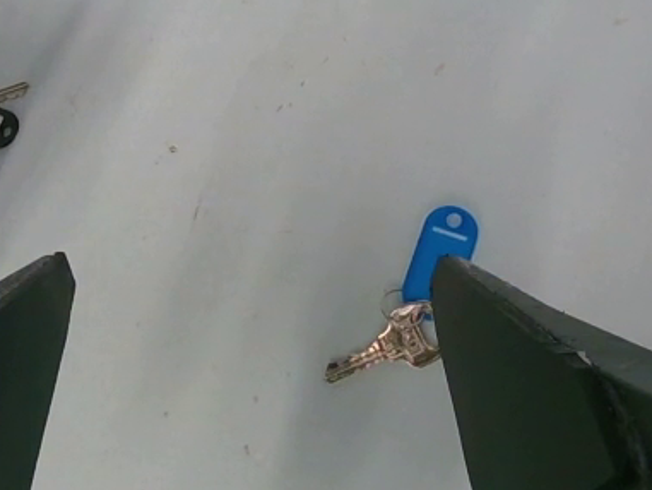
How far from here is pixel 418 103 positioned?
0.994ft

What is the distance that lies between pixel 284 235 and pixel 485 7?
0.456ft

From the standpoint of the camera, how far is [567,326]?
0.351 feet

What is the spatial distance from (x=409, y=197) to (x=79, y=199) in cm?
16.3

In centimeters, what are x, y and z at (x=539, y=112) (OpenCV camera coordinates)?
(9.0, -5.7, 29.1)

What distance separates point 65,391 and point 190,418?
6.4 cm

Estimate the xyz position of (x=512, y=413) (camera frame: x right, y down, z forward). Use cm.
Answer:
(2.9, 2.6, 11.1)

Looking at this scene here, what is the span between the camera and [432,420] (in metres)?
0.271

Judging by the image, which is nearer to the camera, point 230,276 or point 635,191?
point 635,191

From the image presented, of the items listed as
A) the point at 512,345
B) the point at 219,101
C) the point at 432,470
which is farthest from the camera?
the point at 219,101

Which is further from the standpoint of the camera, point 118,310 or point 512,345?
point 118,310

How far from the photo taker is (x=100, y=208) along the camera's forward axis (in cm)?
32.3

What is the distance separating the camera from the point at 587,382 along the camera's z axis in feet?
0.285

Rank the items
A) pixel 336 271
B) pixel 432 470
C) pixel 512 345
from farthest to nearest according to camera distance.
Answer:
pixel 336 271
pixel 432 470
pixel 512 345

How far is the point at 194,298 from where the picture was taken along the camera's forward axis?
0.302 metres

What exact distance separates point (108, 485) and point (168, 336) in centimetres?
6.8

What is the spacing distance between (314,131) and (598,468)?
9.52 inches

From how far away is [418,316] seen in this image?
278mm

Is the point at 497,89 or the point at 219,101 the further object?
the point at 219,101

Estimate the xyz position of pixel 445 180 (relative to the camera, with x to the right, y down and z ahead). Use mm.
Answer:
(51, -28, 292)

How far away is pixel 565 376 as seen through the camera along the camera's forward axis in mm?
92

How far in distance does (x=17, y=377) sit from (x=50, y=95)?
272 mm

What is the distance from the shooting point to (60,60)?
0.350 meters
